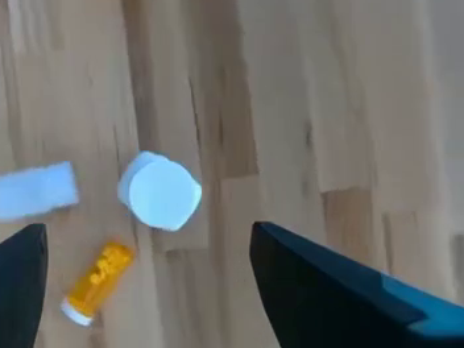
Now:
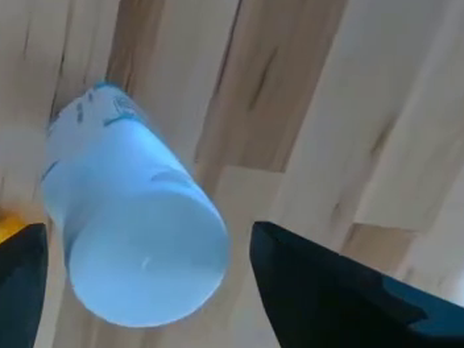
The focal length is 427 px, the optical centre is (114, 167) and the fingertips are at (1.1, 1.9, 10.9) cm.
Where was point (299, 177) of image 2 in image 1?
[269, 173]
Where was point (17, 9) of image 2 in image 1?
[91, 133]
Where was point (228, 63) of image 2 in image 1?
[200, 129]
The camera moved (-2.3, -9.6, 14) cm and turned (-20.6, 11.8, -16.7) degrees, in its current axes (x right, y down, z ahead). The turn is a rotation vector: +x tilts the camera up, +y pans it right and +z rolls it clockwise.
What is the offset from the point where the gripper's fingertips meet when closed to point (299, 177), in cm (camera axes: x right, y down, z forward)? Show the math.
Match in image 1: (269, 173)
Lens distortion: small
Without the rotation = (269, 173) rotated by (20.6, -11.8, 16.7) degrees = (194, 52)
Shift in y = 52 - 177 = -125 px
Pixels from centre = 52 - 167 = -115 px
Depth = (focal length × move down - pixels from centre × move ahead) / shift = (427 × (-9.6) - (-115) × 14) / (-125) = (-4099.2 - (-1610)) / (-125) = -2489.2 / (-125) = 19.9 cm
Right of the camera = (x - centre x) × depth / focal length = (299 - 114) × 19.9 / 427 = 8.6 cm
Down from the camera = (y - centre y) × depth / focal length = (177 - 167) × 19.9 / 427 = 0.5 cm
From the fingertips = (right, down, depth) - fingertips = (8.6, 0.5, 19.9) - (1.1, 1.9, 10.9) = (7.5, -1.4, 9.0) cm
Between the fingers? no
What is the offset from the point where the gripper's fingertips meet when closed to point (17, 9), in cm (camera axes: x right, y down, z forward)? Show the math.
Match in image 1: (91, 133)
Lens distortion: small
Without the rotation = (91, 133) rotated by (20.6, -11.8, 16.7) degrees = (31, -56)
Shift in y = -56 - 9 = -65 px
Pixels from centre = -56 - 167 = -223 px
Depth = (focal length × move down - pixels from centre × move ahead) / shift = (427 × (-9.6) - (-223) × 14) / (-65) = (-4099.2 - (-3122)) / (-65) = -977.2 / (-65) = 15.0 cm
Right of the camera = (x - centre x) × depth / focal length = (17 - 114) × 15.0 / 427 = -3.4 cm
Down from the camera = (y - centre y) × depth / focal length = (9 - 167) × 15.0 / 427 = -5.6 cm
From the fingertips = (right, down, depth) - fingertips = (-3.4, -5.6, 15.0) - (1.1, 1.9, 10.9) = (-4.5, -7.5, 4.1) cm
Between the fingers? no
